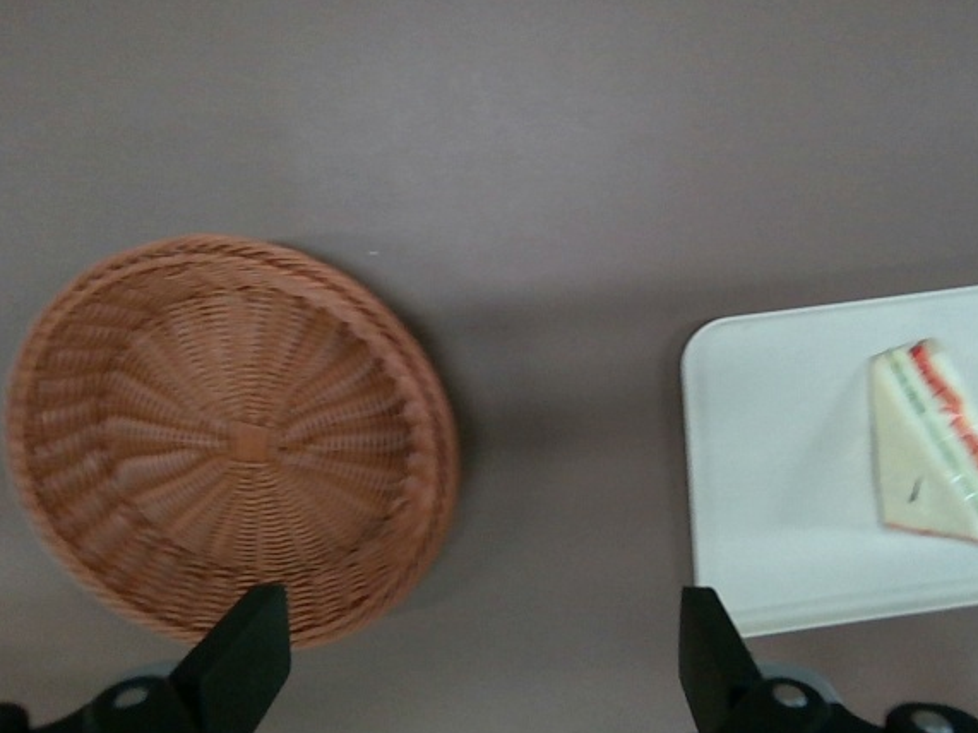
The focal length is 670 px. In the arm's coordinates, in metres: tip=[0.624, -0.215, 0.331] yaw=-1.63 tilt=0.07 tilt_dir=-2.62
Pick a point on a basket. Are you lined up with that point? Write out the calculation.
Basket: pixel (228, 417)
Spot straight below the gripper: (502, 355)
Error right in the picture ≈ -0.197 m
Error up in the picture ≈ -0.040 m
Picture right, in the arm's axes = (cos(yaw), sin(yaw)) = (cos(-1.63), sin(-1.63)) = (-0.059, -0.998)
Picture up, in the arm's axes = (-sin(yaw), cos(yaw)) = (0.998, -0.059)
Move = error right × picture right + error up × picture up = -0.197 × (-0.059, -0.998) + (-0.040) × (0.998, -0.059) = (-0.028, 0.199) m
Goal = tip + move = (0.624, -0.215) + (-0.028, 0.199) = (0.596, -0.016) m
Length of the move = √((-0.028)² + 0.199²) = 0.201 m
Lined up (within 0.02 m)? 0.201 ≥ 0.02, so no
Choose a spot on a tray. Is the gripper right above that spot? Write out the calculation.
Tray: pixel (795, 552)
Spot straight below the gripper: (502, 355)
Error right in the picture ≈ 0.232 m
Error up in the picture ≈ -0.166 m
Picture right, in the arm's axes = (cos(yaw), sin(yaw)) = (cos(-1.63), sin(-1.63)) = (-0.059, -0.998)
Picture up, in the arm's axes = (-sin(yaw), cos(yaw)) = (0.998, -0.059)
Move = error right × picture right + error up × picture up = 0.232 × (-0.059, -0.998) + (-0.166) × (0.998, -0.059) = (-0.179, -0.222) m
Goal = tip + move = (0.624, -0.215) + (-0.179, -0.222) = (0.445, -0.437) m
Length of the move = √((-0.179)² + (-0.222)²) = 0.285 m
Lined up (within 0.02 m)? 0.285 ≥ 0.02, so no
